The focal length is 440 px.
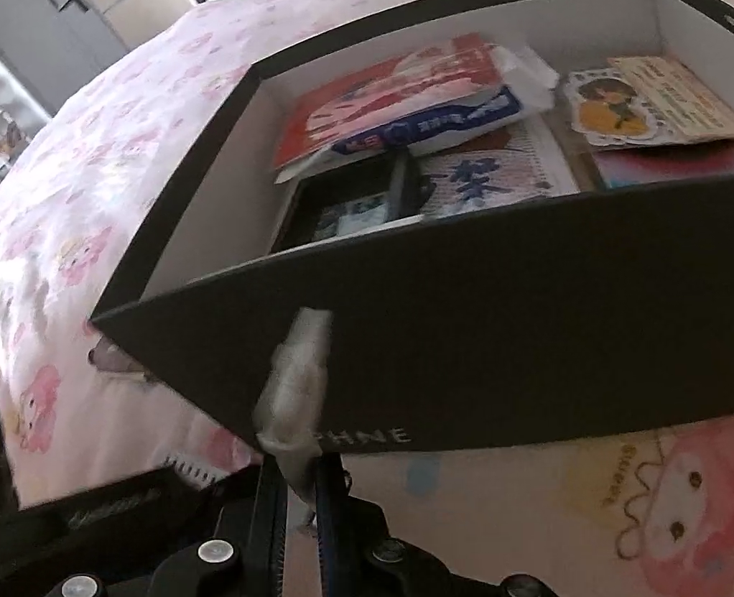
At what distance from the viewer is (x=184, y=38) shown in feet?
2.654

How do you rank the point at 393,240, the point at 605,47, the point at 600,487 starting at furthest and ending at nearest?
the point at 605,47, the point at 600,487, the point at 393,240

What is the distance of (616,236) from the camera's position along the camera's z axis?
86 mm

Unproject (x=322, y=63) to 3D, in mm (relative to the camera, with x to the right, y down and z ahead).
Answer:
(-25, -163, 276)

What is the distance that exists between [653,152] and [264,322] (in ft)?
0.629

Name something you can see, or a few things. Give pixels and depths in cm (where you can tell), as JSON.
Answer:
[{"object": "red-and-white packet", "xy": [398, 103], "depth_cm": 22.2}, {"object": "grey door", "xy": [18, 2]}, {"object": "whitish buckle strap", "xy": [298, 376]}]

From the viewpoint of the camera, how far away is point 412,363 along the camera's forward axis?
0.131 meters

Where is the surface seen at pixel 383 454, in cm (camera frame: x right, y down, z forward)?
(0.8, 6.7, 18.5)

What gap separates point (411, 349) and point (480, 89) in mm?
146

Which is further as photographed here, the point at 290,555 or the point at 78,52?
the point at 78,52

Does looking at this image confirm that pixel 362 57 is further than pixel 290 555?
Yes

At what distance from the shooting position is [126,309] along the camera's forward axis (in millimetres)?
126

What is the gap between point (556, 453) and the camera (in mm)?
158

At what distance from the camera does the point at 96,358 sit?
0.855ft

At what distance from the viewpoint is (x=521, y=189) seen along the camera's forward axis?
7.50 inches

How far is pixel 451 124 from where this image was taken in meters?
0.208

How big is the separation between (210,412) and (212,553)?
0.115 m

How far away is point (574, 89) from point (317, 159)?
159 mm
